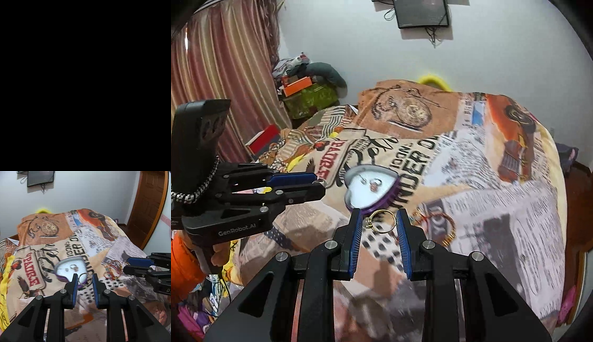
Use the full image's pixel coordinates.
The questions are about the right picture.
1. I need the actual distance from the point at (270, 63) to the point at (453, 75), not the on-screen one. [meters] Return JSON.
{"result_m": 1.949}
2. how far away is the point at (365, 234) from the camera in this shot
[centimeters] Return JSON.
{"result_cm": 20.3}
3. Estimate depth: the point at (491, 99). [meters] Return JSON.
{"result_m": 0.511}
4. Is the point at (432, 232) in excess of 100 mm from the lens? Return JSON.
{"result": true}
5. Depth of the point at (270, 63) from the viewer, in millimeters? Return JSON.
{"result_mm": 1279}
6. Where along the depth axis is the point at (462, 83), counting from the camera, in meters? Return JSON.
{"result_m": 1.026}
